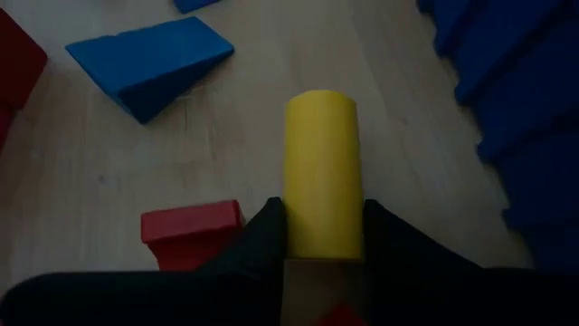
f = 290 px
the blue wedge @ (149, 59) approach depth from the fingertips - 3.6cm
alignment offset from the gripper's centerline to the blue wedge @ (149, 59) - left 7.1cm and up 5.4cm
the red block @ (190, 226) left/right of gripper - left
